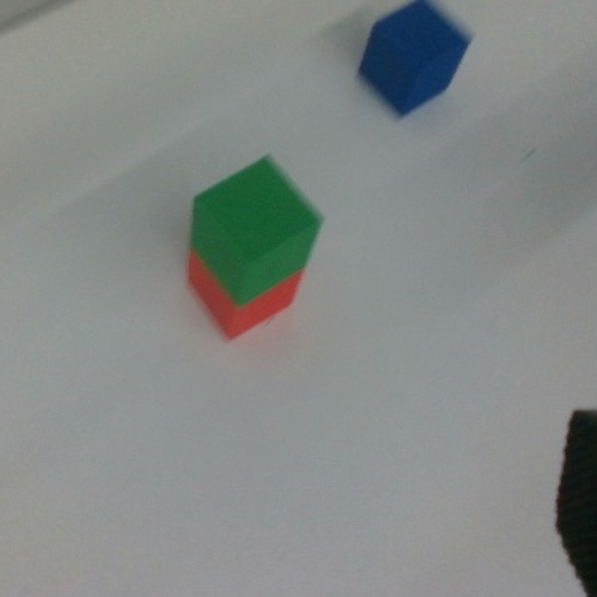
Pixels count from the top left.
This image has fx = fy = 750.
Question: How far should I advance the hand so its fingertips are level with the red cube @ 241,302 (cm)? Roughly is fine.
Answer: 29

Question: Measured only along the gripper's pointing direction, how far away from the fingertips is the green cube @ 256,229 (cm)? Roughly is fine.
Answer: 28

